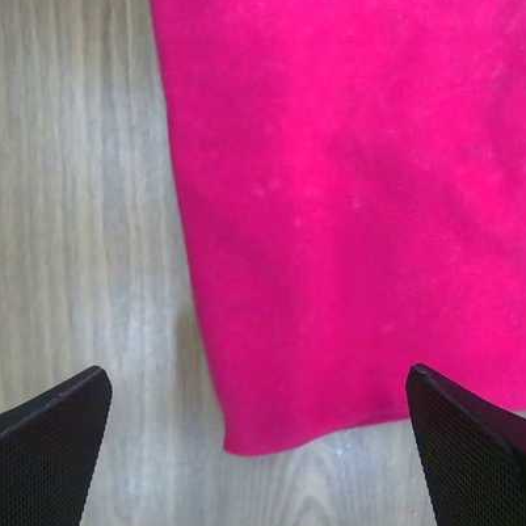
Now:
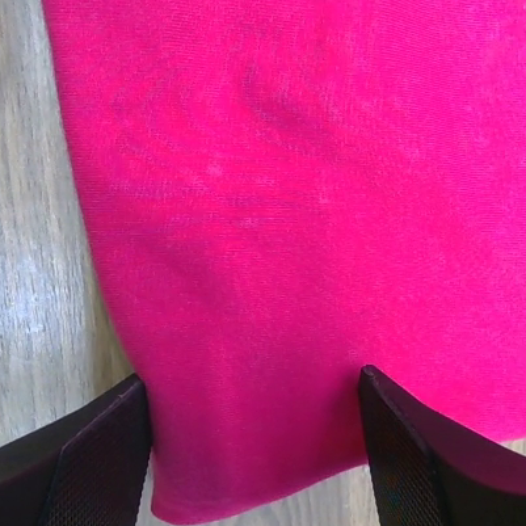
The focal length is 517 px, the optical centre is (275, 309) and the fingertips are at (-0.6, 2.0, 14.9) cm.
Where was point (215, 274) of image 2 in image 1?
[273, 260]
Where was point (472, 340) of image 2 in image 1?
[491, 319]
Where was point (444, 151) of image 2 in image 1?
[454, 163]
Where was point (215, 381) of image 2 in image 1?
[275, 344]
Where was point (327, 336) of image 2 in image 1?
[363, 312]
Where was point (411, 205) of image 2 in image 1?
[428, 206]
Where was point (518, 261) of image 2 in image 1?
out of view
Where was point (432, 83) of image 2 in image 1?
[443, 111]
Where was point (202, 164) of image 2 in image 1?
[265, 180]
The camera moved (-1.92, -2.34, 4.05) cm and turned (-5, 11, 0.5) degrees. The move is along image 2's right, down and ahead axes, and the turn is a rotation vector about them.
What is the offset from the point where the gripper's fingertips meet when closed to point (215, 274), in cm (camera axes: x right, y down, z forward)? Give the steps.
In image 1: (273, 260)
Lens distortion: small
With the camera's turn undone = (273, 260) rotated by (5, -11, -0.5) degrees = (171, 213)
Disparity in y = 213 - 274 = -61 px
Pixels from centre = 213 - 309 = -96 px
Depth = (focal length × move down - pixels from centre × move ahead) / disparity = (517 × (-2.34) - (-96) × 4.05) / (-61) = (-1209.78 - (-388.8)) / (-61) = -820.98 / (-61) = 13.5 cm
Right of the camera = (x - centre x) × depth / focal length = (215 - 275) × 13.5 / 517 = -1.6 cm
Down from the camera = (y - centre y) × depth / focal length = (274 - 309) × 13.5 / 517 = -0.9 cm
From the fingertips = (right, down, depth) - fingertips = (-1.6, -0.9, 13.5) - (-0.6, 2.0, 14.9) = (-1.0, -2.9, -1.4) cm
Between the fingers? no
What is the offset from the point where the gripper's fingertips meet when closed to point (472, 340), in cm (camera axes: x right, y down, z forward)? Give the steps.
In image 1: (491, 319)
Lens distortion: small
With the camera's turn undone = (491, 319) rotated by (5, -11, -0.5) degrees = (382, 273)
Disparity in x = 382 - 472 = -90 px
Pixels from centre = 382 - 275 = 107 px
Depth = (focal length × move right - pixels from centre × move ahead) / disparity = (517 × (-1.92) - 107 × 4.05) / (-90) = (-992.64 - 433.35) / (-90) = -1425.99 / (-90) = 15.8 cm
Right of the camera = (x - centre x) × depth / focal length = (472 - 275) × 15.8 / 517 = 6.0 cm
Down from the camera = (y - centre y) × depth / focal length = (340 - 309) × 15.8 / 517 = 0.9 cm
From the fingertips = (right, down, depth) - fingertips = (6.0, 0.9, 15.8) - (-0.6, 2.0, 14.9) = (6.6, -1.1, 0.9) cm
Between the fingers? no
